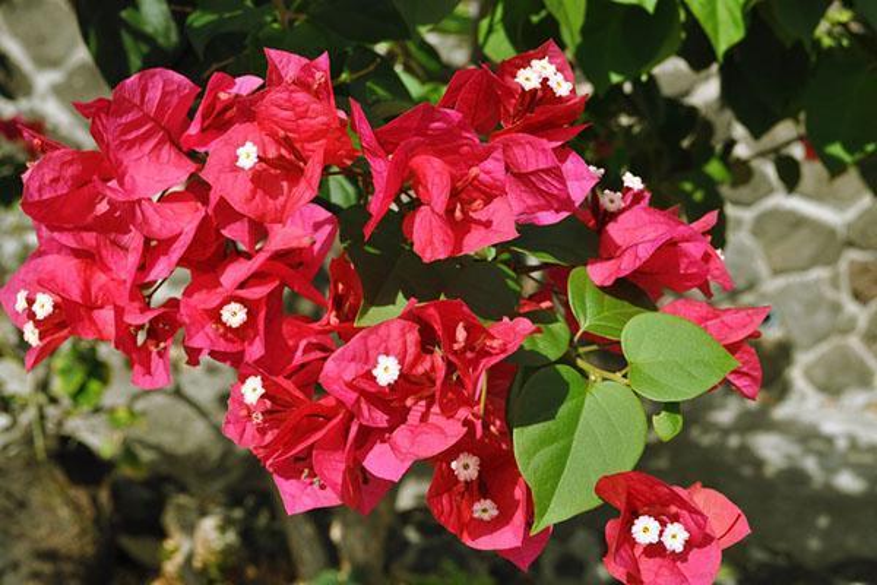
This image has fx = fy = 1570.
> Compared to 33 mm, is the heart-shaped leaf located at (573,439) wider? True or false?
True
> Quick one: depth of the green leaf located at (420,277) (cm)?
61.6 cm
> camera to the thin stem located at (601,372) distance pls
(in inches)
24.6 in
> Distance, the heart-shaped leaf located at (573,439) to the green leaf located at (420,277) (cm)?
8.8 cm
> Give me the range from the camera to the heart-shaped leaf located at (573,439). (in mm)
592 mm
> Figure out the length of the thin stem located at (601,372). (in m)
0.022 m
